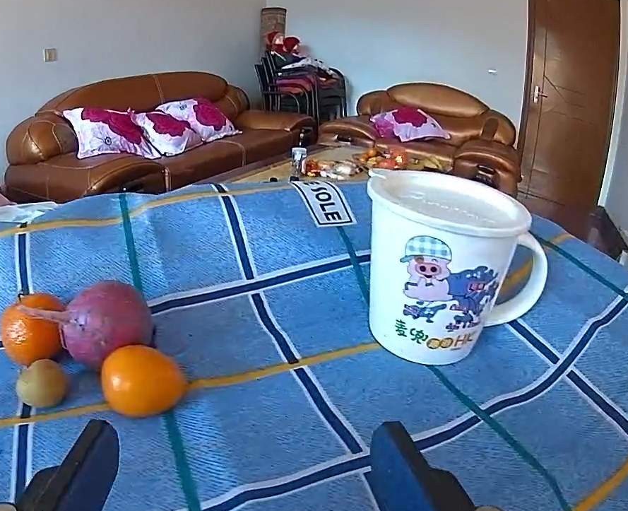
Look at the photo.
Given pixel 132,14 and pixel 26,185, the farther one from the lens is pixel 132,14.
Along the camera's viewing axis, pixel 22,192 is 194 cm out.
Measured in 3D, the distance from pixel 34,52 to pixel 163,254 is 270 cm.
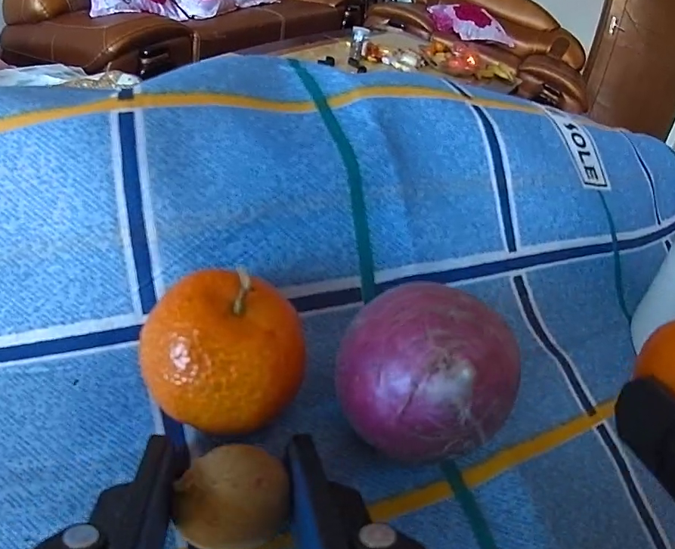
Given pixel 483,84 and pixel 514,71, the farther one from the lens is pixel 514,71.
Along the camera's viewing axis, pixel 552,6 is 291 cm out.
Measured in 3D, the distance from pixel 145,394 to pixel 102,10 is 210 cm.
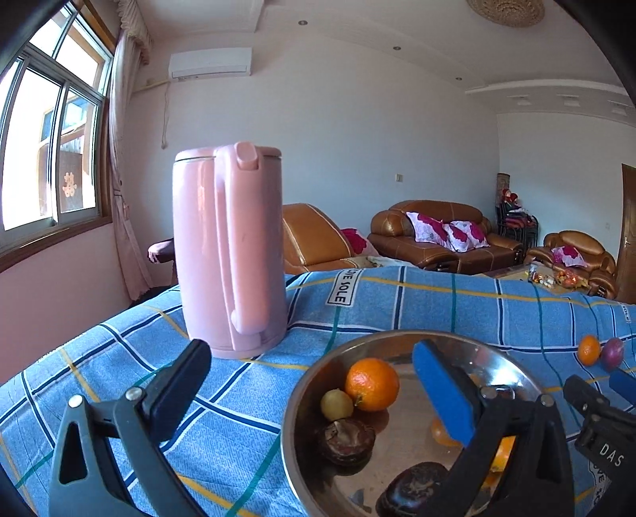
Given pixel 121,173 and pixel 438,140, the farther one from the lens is pixel 438,140.
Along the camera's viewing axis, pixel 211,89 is 169 cm out.
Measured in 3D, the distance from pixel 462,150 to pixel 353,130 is 191 cm.
